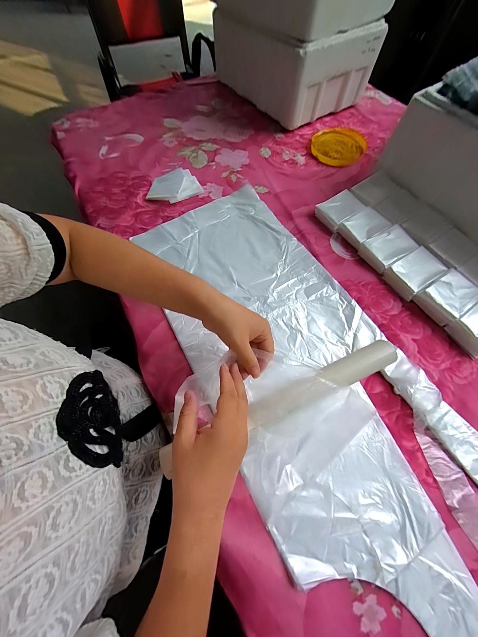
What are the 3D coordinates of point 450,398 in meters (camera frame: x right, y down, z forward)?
(0.312, 0.119, 0.350)

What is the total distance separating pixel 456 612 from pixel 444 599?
14 mm

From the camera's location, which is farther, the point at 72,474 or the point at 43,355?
the point at 43,355

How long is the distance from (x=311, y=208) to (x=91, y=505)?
0.597m

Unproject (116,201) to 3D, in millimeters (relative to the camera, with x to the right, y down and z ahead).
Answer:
(-300, -282, 539)

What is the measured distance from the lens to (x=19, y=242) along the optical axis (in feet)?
0.707

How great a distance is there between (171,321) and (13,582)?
1.032 ft

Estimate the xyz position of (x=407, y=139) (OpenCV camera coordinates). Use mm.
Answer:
(310, -332, 445)

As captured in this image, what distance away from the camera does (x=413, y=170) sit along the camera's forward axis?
1.495 ft

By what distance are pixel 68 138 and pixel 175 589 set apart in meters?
1.022

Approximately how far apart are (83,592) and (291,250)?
516mm

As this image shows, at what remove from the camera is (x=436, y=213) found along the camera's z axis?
0.461 meters

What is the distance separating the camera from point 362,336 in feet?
1.287

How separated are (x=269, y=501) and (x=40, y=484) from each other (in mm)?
247

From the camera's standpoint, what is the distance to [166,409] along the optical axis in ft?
1.118

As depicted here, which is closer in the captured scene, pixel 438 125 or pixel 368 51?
pixel 438 125

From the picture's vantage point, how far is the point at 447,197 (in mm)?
444

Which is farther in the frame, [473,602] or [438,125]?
[438,125]

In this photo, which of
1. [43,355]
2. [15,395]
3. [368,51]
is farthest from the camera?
[368,51]

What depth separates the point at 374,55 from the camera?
1.878ft

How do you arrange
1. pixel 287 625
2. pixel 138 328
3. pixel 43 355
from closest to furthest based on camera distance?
pixel 43 355 < pixel 287 625 < pixel 138 328

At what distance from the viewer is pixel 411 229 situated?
464 millimetres

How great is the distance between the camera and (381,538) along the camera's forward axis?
275 mm
